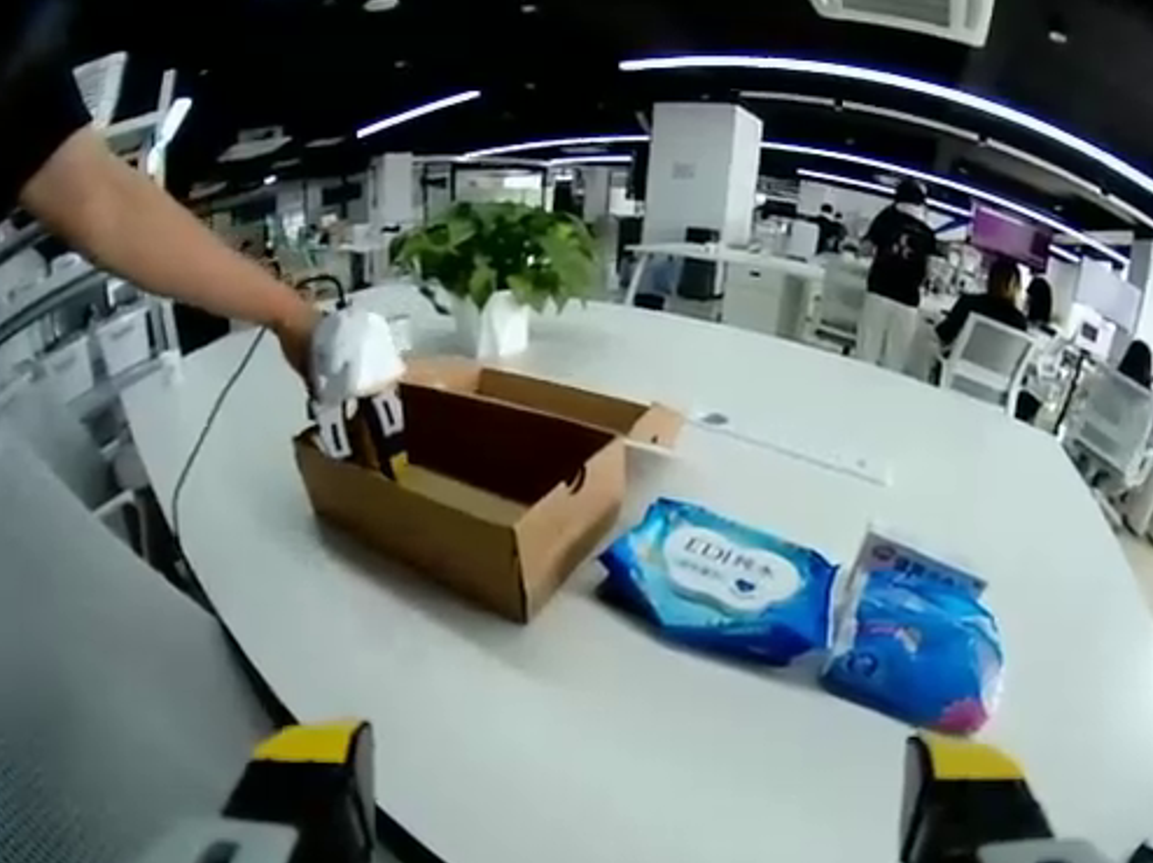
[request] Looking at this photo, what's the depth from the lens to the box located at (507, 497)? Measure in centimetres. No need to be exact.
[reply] around 48cm
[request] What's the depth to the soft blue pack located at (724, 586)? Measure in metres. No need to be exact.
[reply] around 0.35m
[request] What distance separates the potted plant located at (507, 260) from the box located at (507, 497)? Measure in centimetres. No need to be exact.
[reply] around 48cm
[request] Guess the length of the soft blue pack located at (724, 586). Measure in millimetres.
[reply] around 168mm
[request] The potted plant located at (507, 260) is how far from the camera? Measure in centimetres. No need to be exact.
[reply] around 73cm
